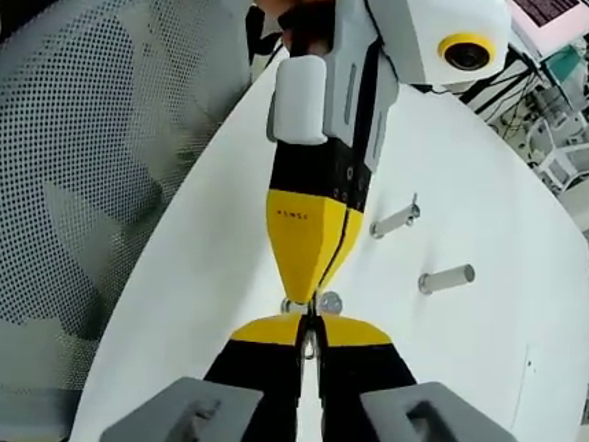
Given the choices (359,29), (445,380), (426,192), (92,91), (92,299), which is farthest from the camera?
(426,192)

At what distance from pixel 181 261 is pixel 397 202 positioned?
0.24 metres

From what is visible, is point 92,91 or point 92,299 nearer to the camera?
point 92,91

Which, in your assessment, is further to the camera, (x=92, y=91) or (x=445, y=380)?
(x=445, y=380)

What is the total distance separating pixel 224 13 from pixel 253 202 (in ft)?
0.62

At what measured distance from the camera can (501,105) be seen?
164.4cm

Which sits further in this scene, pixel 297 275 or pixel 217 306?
pixel 217 306

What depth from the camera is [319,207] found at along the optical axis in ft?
0.33

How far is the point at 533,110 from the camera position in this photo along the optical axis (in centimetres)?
175.5

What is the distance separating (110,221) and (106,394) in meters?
0.14

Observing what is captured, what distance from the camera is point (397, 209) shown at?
12.83 inches

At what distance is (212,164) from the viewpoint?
0.26m

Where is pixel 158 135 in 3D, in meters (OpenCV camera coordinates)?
(-0.118, -0.072, 0.224)

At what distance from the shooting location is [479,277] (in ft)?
1.14

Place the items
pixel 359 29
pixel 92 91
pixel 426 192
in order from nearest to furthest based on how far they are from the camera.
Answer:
1. pixel 359 29
2. pixel 92 91
3. pixel 426 192

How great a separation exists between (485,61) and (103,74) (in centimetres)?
23.0

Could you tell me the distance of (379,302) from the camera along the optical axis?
277mm

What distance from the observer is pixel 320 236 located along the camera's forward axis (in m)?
0.10

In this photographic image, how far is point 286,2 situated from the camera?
0.395 feet

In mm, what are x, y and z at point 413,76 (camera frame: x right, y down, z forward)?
(64, -75, 131)

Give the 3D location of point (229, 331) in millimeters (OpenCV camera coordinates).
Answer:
(-51, 89, 218)

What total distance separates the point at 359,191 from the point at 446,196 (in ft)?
0.99

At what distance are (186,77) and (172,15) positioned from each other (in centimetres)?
6.0
